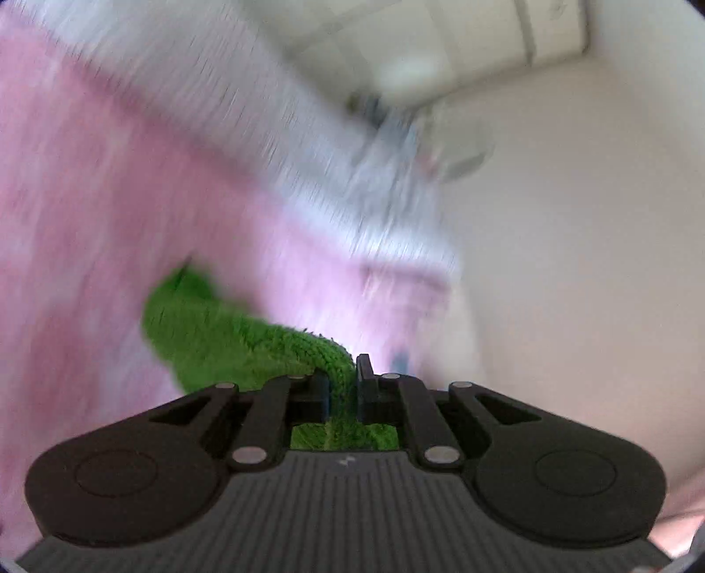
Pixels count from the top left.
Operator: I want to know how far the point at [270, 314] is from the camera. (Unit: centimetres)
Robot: roughly 64.1 centimetres
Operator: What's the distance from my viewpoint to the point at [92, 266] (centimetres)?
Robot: roughly 32.4 centimetres
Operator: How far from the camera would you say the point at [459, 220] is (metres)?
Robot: roughly 1.864 metres
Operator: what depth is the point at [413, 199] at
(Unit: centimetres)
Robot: roughly 127.4 centimetres
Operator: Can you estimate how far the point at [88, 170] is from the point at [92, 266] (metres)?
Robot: roughly 0.147 metres
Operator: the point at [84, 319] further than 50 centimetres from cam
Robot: no
